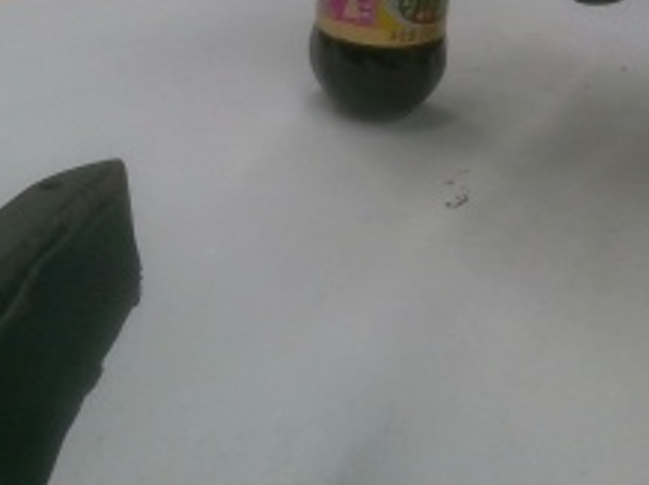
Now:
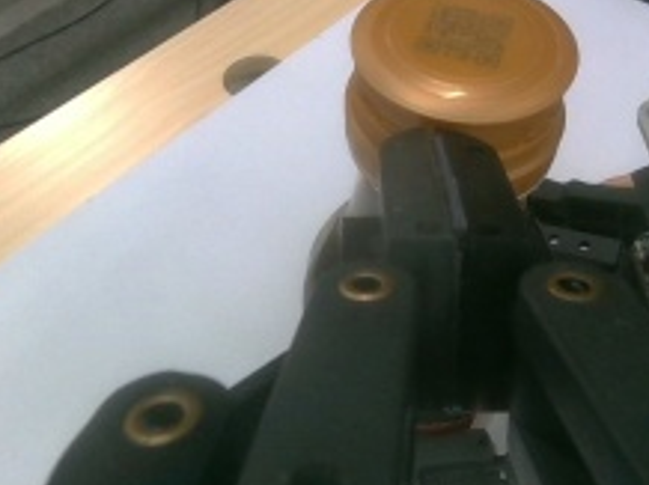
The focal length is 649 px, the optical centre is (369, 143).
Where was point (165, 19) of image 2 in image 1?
hidden
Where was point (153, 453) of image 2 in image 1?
on the gripper
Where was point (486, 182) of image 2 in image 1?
on the gripper
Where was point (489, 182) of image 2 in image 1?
on the gripper
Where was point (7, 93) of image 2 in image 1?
out of view
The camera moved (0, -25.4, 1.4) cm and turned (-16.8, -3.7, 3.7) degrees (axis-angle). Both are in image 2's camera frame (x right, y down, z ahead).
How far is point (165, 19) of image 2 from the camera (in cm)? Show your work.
Match in image 1: hidden, so can't triangulate
Estimated depth ≈ 157.3 cm
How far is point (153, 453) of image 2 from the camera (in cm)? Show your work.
Match in image 1: it moves with the camera, so can't triangulate
Estimated depth ≈ 5.5 cm
